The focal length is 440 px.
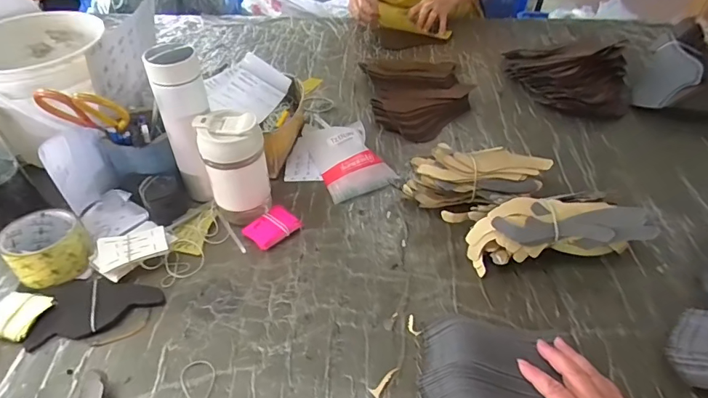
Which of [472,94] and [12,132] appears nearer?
[12,132]

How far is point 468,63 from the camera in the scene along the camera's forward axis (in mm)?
1033

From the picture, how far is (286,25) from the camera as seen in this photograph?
1.156m

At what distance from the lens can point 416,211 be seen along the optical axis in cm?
66.5

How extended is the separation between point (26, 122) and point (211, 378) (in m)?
0.478

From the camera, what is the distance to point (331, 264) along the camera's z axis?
591 millimetres

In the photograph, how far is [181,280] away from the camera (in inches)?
22.51

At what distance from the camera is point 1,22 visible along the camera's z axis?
684mm

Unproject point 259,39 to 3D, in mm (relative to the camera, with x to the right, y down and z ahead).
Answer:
(-237, -398, 1101)

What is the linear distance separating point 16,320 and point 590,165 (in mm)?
848

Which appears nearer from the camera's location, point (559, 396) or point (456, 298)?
point (559, 396)

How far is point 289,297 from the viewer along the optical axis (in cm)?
55.1

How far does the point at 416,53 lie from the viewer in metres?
1.066

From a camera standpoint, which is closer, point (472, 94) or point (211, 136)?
point (211, 136)

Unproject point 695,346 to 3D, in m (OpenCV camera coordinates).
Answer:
(0.355, 0.154, 0.459)

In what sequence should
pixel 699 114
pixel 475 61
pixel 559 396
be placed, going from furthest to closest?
pixel 475 61
pixel 699 114
pixel 559 396

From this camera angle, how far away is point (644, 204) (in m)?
0.659

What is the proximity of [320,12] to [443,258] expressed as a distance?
4.044 ft

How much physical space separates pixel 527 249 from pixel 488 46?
71.5 cm

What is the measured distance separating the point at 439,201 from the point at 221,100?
1.259ft

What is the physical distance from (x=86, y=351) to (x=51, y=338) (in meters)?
0.051

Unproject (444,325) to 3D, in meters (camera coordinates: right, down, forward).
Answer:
(0.105, 0.147, 0.513)

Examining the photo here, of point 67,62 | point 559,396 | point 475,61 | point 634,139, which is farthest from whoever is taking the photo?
point 475,61
